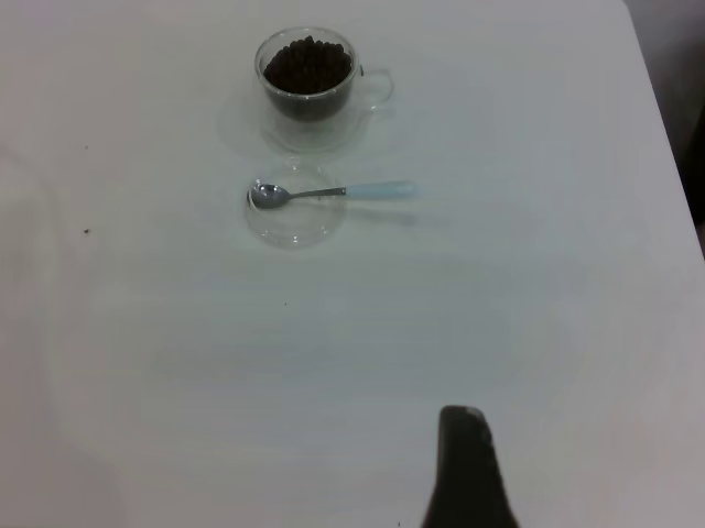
What is the distance between the camera and point <44, 262>? A rough figure will do. Write numbers in words.
Answer: fifty-six centimetres
how far is point <44, 262> from point <455, 163> in real life
A rough figure will do. Write numbers in words.
Answer: thirty-six centimetres
Range to point <203, 407>? A rough figure will do. Write numbers in words.
Answer: forty-nine centimetres
I need to know: is point <183, 24> over 91 centimetres from the camera? Answer yes or no.
Answer: no
distance from point <533, 341> to point <183, 24>? A rough figure will do. Write numbers in words.
Answer: forty-nine centimetres
